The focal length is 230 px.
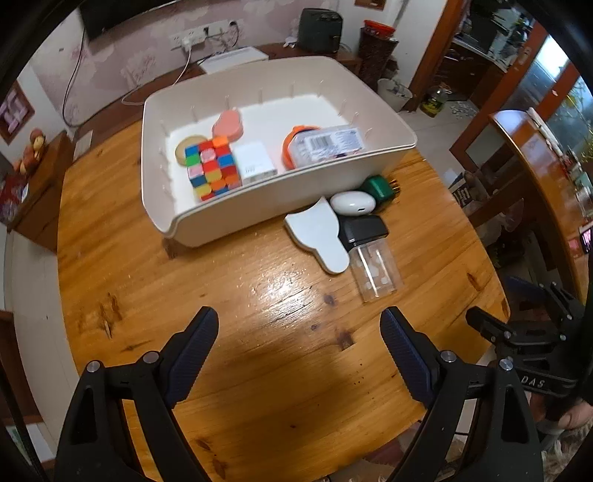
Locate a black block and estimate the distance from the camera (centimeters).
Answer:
(365,228), 25.0 centimeters

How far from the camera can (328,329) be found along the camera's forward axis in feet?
0.762

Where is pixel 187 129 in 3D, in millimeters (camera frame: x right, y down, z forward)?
(-183, -198, 310)

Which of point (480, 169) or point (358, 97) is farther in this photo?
point (480, 169)

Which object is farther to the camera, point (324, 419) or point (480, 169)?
point (480, 169)

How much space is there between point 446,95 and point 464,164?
0.627 m

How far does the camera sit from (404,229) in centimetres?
28.1

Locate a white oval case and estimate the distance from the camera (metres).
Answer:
(352, 202), 0.248 metres

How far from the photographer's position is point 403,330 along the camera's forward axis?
8.6 cm

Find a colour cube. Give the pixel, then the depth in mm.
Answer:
[211,167], 223 mm

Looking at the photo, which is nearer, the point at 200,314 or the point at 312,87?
the point at 200,314

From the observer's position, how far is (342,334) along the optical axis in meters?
0.231

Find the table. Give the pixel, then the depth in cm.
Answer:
(222, 297), 23.4 cm

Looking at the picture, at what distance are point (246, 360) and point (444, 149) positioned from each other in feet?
5.739

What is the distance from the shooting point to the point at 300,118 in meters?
0.335

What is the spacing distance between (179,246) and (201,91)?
240 millimetres

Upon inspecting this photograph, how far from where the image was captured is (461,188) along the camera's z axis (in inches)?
36.69

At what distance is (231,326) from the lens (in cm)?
22.4

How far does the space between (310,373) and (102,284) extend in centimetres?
28.8

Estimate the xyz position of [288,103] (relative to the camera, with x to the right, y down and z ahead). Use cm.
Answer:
(-1.5, -25.8, 34.7)

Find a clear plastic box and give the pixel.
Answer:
(376, 273)

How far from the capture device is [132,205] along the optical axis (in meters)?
0.260

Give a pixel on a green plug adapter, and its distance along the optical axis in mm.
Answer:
[378, 187], 255 mm
